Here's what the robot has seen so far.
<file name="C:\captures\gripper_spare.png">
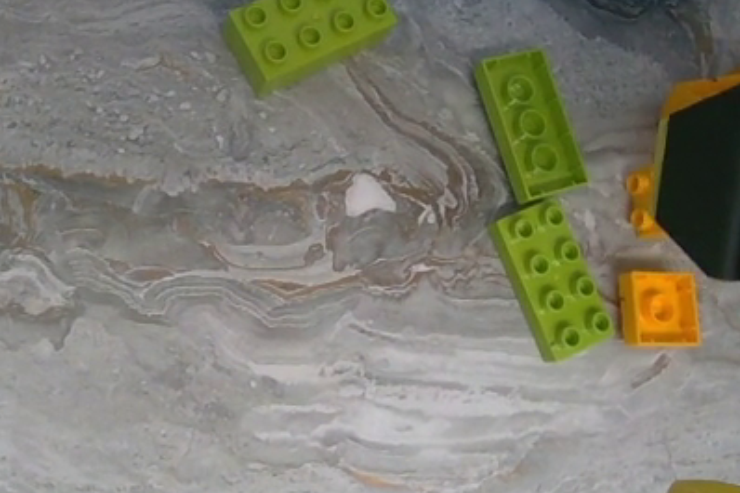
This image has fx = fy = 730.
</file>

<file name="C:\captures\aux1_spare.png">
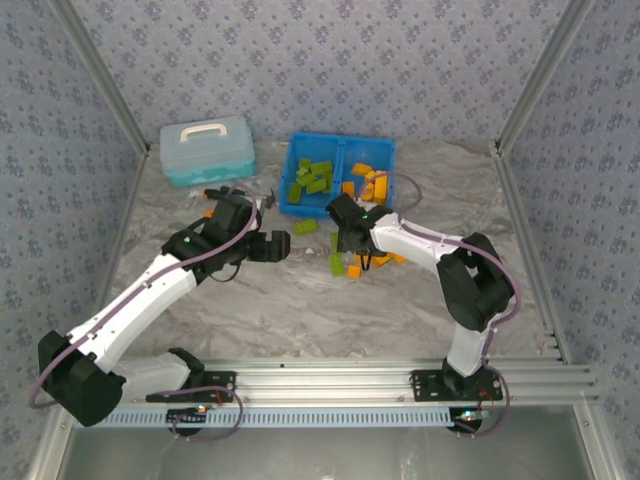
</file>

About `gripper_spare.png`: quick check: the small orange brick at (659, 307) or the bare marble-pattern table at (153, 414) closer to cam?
bare marble-pattern table
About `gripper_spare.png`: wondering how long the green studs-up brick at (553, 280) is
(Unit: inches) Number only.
2.5
